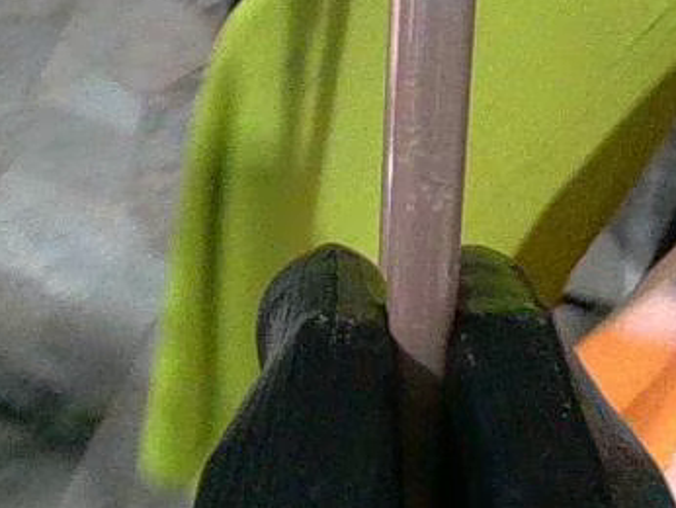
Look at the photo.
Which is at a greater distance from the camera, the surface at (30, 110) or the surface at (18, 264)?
the surface at (30, 110)
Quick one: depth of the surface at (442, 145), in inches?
2.9 inches
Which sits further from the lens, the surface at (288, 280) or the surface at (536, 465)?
the surface at (288, 280)
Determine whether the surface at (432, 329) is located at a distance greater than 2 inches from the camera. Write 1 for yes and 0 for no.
1
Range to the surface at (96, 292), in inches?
36.1 inches
